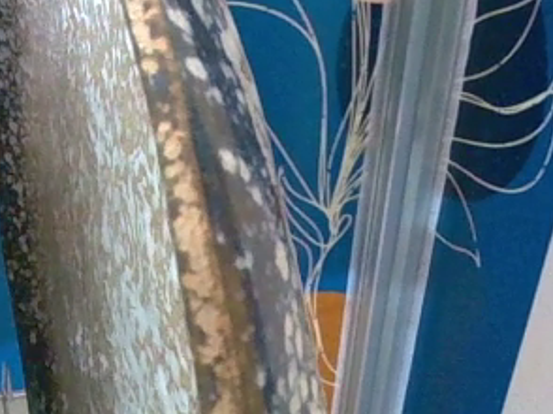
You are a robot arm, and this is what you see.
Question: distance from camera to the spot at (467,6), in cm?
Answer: about 41.3 cm

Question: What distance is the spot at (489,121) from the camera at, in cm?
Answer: about 40.9 cm

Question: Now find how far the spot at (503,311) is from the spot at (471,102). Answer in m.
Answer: about 0.120 m

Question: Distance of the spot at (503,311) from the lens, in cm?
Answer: about 41.0 cm

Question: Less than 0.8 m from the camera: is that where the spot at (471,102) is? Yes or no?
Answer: yes

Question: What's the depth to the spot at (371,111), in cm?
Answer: about 46.5 cm

